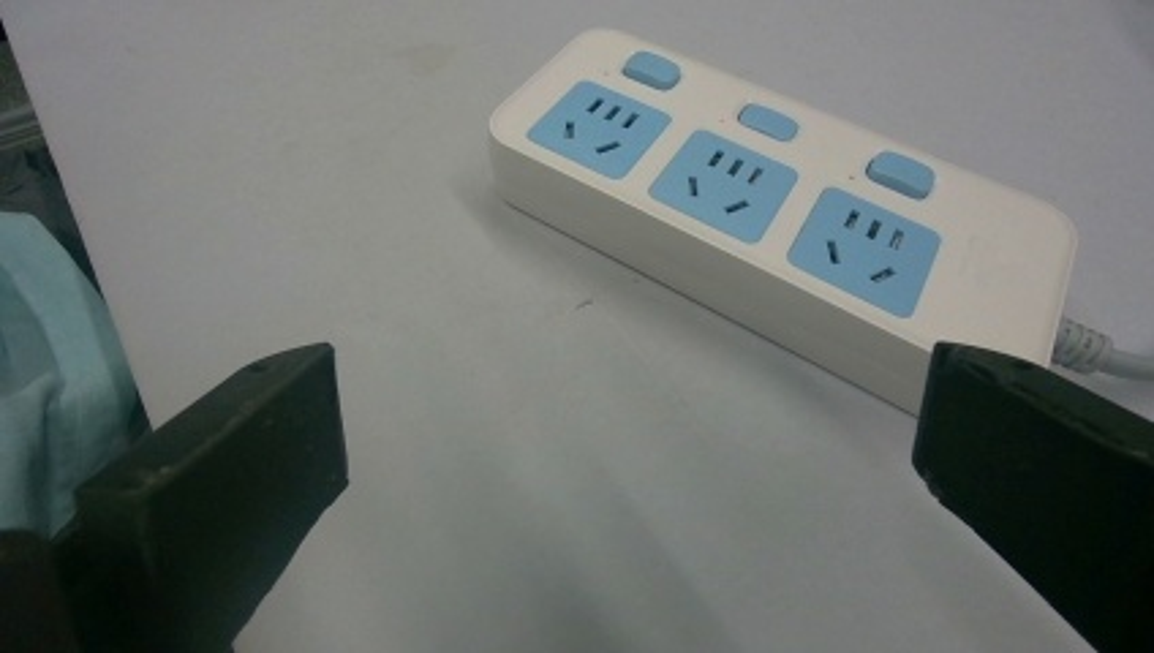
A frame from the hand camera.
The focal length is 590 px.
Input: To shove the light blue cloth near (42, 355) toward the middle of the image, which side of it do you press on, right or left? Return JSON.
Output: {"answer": "left"}
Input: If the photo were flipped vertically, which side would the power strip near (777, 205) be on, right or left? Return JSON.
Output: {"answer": "right"}
